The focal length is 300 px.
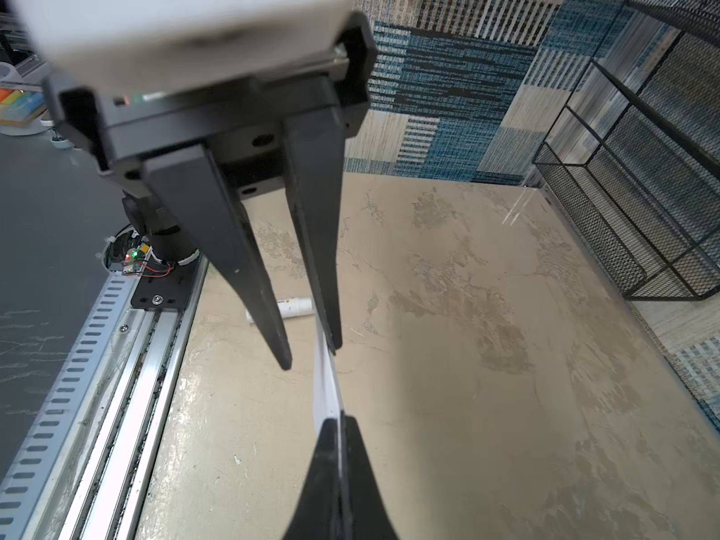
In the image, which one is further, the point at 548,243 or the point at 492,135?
the point at 492,135

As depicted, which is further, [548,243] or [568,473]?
[548,243]

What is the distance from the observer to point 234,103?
0.091 meters

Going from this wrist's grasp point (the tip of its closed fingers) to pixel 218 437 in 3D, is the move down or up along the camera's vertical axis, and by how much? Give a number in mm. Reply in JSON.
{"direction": "down", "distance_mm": 124}

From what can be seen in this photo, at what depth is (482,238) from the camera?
2.012 feet

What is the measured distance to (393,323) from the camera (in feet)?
1.500

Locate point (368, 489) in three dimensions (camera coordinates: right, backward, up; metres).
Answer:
(0.002, -0.067, -0.045)

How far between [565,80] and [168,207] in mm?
815

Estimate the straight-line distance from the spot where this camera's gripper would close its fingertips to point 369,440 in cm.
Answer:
29.6

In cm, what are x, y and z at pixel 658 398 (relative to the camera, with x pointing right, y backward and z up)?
(42.2, -46.5, -17.1)

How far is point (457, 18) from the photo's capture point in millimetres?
549

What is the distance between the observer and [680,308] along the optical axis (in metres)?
0.526

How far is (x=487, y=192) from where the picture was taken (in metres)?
0.714

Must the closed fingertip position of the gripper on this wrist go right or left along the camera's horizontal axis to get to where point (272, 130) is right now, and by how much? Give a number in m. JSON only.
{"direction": "left", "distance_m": 0.021}

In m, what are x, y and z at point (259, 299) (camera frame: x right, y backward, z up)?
(-0.035, -0.104, -0.009)

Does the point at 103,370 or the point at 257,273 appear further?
the point at 103,370

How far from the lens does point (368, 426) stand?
366mm

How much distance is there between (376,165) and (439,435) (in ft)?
1.854

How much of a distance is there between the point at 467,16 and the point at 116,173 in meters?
0.661

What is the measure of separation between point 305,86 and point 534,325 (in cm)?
52.0

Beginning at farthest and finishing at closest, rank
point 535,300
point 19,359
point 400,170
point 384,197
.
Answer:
point 400,170
point 384,197
point 535,300
point 19,359

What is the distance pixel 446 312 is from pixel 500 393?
125 mm

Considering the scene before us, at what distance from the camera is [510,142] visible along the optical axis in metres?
0.739

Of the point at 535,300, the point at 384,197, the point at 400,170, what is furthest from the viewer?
the point at 400,170

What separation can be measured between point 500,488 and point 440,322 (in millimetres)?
197

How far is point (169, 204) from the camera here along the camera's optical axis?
8.9 centimetres

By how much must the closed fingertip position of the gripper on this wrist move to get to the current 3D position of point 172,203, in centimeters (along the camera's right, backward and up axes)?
(-5.0, 0.6, 6.8)
